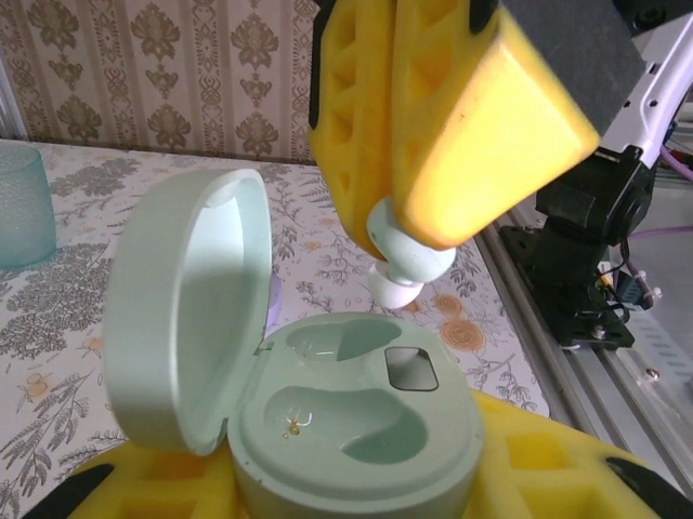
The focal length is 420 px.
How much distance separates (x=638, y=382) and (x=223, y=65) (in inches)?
25.27

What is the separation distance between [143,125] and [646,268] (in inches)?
29.37

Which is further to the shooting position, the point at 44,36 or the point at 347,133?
the point at 44,36

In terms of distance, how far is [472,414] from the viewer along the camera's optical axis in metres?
0.064

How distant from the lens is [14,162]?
1.211ft

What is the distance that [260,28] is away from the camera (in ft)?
1.949

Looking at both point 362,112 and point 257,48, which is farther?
point 257,48

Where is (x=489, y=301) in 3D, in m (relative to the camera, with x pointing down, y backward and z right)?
(0.041, -0.419, 0.139)

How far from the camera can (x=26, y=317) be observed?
34.2 centimetres

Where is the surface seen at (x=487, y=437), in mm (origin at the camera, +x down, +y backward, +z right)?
(28, -65, 21)

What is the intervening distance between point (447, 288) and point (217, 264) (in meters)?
0.372

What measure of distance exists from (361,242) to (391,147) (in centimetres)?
2.2

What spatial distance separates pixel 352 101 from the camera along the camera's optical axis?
9.5cm

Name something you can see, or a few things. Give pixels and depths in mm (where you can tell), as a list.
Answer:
- tiny gold contact (293, 427): 66 mm
- lid (185, 314)
- wells (357, 434): 67 mm

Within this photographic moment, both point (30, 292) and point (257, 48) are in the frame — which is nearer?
point (30, 292)

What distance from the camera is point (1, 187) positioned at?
33.7 centimetres

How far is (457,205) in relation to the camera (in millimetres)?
78

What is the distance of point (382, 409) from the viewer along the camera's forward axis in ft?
0.223
